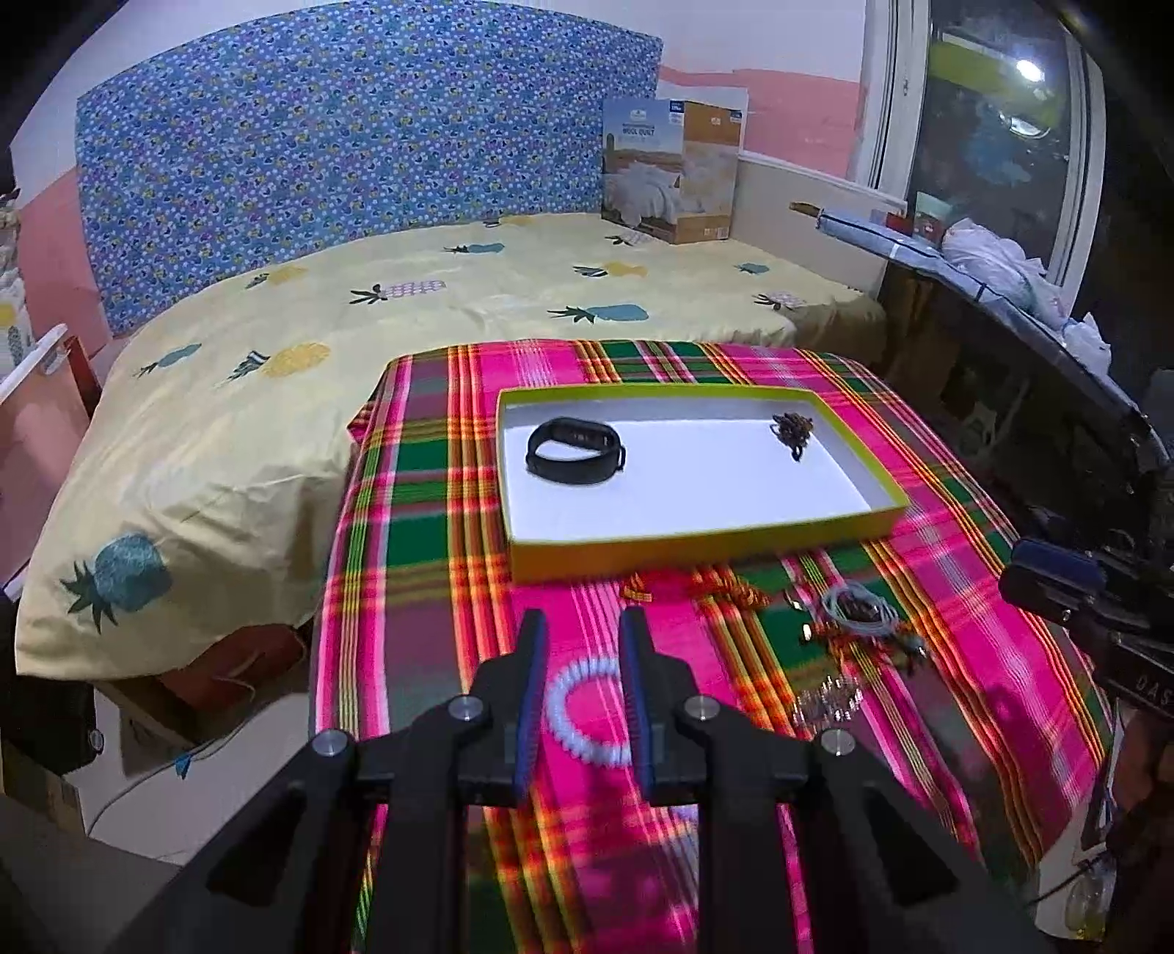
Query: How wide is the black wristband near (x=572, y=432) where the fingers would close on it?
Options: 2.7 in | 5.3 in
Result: 2.7 in
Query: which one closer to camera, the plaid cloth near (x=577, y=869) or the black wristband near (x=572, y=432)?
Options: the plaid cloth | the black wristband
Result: the plaid cloth
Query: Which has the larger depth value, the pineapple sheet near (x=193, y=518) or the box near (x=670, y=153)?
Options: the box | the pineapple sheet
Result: the box
